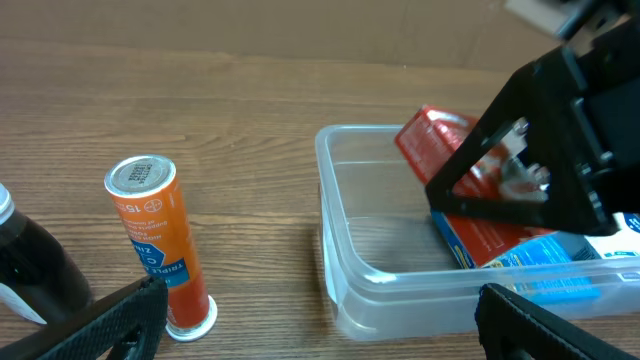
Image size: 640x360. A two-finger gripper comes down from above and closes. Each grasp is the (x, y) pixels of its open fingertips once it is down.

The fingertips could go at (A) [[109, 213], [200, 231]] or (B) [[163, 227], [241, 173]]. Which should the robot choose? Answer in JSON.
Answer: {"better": "A", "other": "finger_hits_object"}

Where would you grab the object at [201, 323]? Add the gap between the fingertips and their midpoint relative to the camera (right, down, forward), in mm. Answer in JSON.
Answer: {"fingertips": [[99, 242], [209, 205]], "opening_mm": 49, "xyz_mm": [-77, 20, 153]}

